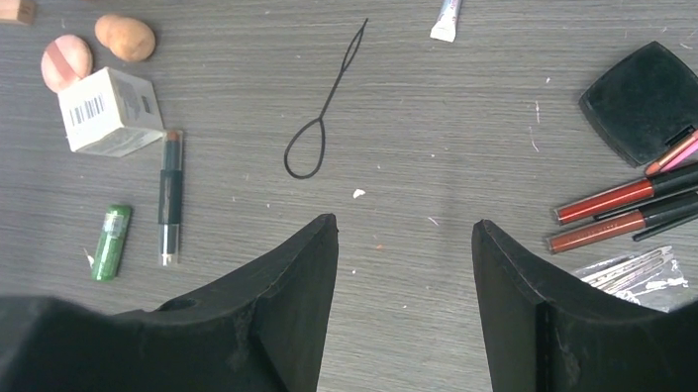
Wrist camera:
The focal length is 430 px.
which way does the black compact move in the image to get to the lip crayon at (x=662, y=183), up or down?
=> Down
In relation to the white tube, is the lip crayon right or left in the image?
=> Right
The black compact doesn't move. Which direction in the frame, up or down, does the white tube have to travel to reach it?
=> Down
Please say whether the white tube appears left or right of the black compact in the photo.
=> Left
